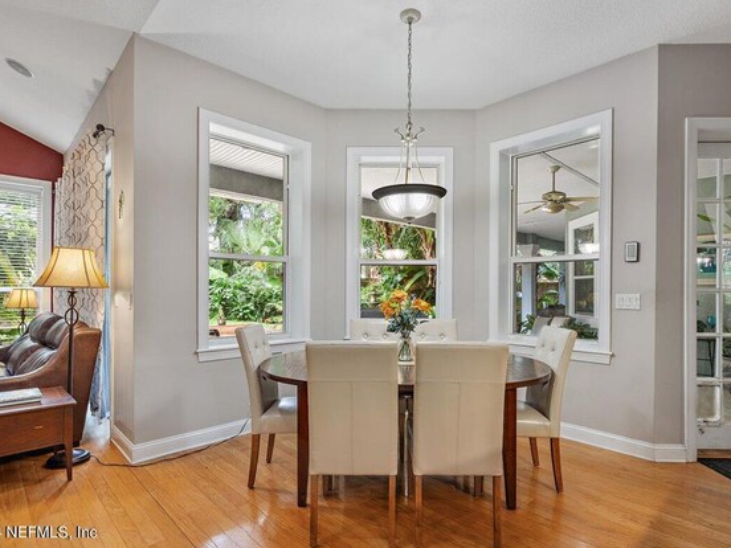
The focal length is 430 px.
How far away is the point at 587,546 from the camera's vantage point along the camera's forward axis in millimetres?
1934

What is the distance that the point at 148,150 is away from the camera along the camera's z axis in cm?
301

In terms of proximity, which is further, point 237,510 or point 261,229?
point 261,229

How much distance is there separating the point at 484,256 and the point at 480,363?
85.6 inches

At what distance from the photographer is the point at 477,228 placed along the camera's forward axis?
397cm

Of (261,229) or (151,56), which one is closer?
(151,56)

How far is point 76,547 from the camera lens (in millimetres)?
1976

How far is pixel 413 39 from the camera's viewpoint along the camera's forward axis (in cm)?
295

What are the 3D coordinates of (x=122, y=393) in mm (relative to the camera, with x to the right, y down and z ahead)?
(-1740, 859, 3138)

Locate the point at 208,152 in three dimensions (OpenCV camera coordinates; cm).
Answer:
(-119, -92, 331)

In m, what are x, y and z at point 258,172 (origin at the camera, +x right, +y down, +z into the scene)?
(-0.96, -0.92, 3.94)

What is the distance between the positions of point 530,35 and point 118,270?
3.34 m

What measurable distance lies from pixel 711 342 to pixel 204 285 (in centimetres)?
374

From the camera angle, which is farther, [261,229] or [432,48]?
[261,229]

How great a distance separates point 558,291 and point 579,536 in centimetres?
207

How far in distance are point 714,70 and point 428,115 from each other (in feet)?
6.99

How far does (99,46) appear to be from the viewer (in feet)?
10.2

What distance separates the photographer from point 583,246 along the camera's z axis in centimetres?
347

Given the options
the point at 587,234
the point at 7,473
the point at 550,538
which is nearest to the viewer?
the point at 550,538

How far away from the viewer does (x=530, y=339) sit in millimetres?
3687

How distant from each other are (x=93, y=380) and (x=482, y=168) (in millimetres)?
3801

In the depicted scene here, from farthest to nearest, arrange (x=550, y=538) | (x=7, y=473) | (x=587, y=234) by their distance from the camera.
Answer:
(x=587, y=234)
(x=7, y=473)
(x=550, y=538)

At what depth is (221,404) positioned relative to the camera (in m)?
3.38
